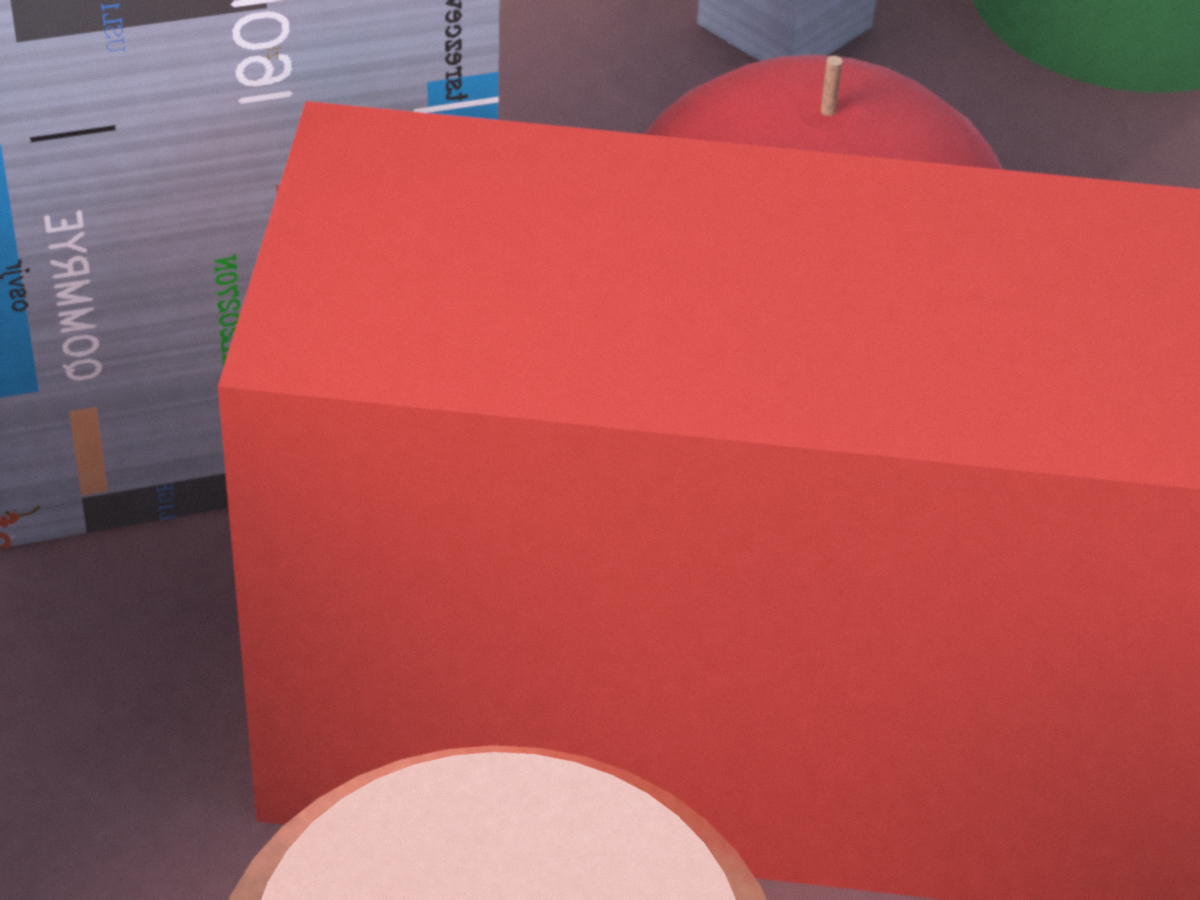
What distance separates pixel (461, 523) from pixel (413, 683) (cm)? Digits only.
3.5
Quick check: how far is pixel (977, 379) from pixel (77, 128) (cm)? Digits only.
13.9
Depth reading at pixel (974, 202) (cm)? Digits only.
38.9
